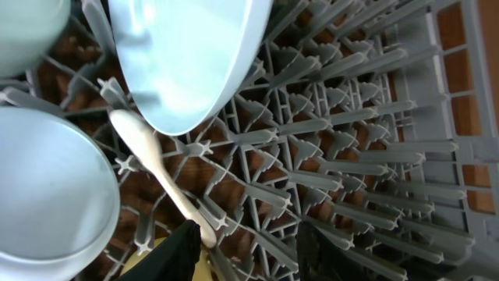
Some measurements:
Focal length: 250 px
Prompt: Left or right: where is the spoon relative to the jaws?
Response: Left.

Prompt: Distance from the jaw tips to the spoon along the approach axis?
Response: 4 in.

